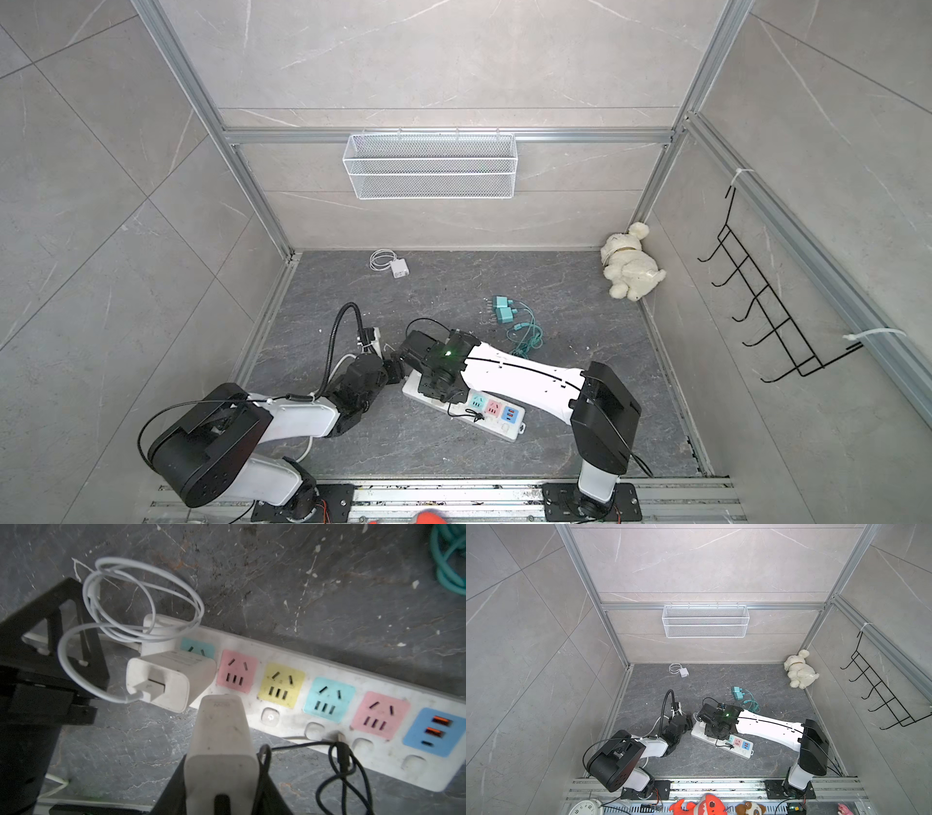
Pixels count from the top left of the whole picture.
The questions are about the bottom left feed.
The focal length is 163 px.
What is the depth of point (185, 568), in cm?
17.1
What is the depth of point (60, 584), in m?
0.12
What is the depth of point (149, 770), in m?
0.24
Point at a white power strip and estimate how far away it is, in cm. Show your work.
Location: (279, 655)
Edges: (311, 741), (336, 662)
Span in pixels = sqrt((336 - 311)^2 + (741 - 662)^2) = 83 px
True span: about 7.2 cm
Distance from the camera = focal length * true span / span in pixels = 163 * 7.2 / 83 = 14.1 cm
